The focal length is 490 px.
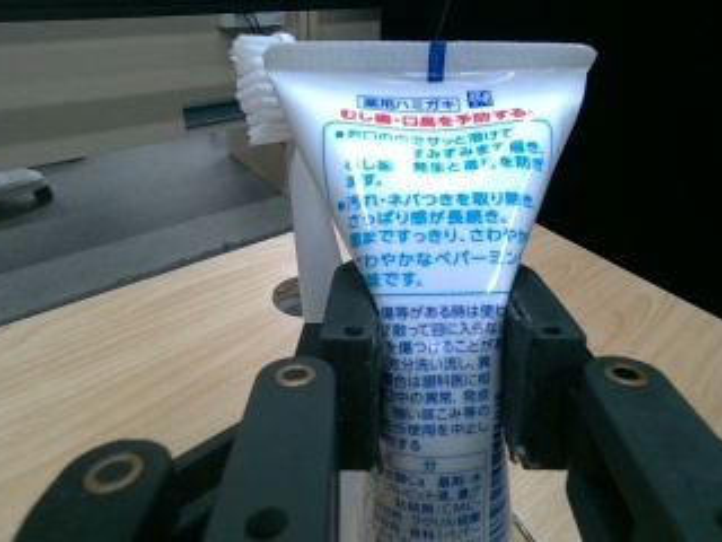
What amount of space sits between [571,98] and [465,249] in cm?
3.7

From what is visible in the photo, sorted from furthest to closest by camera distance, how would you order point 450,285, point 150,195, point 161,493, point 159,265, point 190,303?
point 150,195
point 159,265
point 190,303
point 450,285
point 161,493

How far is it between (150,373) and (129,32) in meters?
1.06

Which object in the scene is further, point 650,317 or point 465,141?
point 650,317

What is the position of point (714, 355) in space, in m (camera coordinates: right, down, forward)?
(0.253, 0.061, 0.338)

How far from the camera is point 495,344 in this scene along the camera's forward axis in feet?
0.28

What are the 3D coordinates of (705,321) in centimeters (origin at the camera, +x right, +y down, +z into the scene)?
(26.8, 4.0, 36.9)

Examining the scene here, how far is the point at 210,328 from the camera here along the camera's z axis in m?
0.34

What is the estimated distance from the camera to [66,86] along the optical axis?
1.08 m

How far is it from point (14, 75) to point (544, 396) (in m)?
1.26

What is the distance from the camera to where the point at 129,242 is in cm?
143.2

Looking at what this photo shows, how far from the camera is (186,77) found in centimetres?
122.4

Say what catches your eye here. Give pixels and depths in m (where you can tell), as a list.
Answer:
- tube (443, 226): 0.085 m
- white toothbrush (278, 136)

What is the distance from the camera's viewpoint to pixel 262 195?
1715mm

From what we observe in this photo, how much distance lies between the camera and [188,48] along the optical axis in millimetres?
1192

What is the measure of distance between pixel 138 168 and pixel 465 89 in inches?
76.59

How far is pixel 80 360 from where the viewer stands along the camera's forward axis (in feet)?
1.02

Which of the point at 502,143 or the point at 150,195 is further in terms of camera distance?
the point at 150,195
